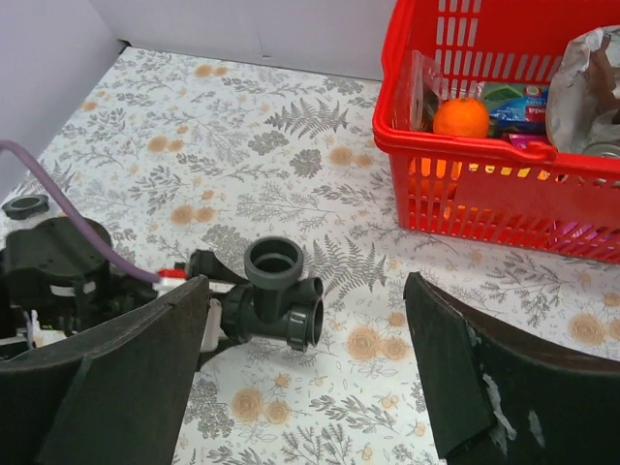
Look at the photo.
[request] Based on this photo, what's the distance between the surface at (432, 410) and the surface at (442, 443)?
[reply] 1.0 cm
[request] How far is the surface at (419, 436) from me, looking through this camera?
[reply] 45.1 cm
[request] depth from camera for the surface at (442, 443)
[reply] 10.8 cm
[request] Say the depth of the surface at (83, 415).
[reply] 6.8 cm
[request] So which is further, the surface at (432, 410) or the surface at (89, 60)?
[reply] The surface at (89, 60)
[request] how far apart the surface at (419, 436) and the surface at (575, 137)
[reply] 45.0 cm
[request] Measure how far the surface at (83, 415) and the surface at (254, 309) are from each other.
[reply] 34.6 cm
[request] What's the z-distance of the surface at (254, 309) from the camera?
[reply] 41.0 cm
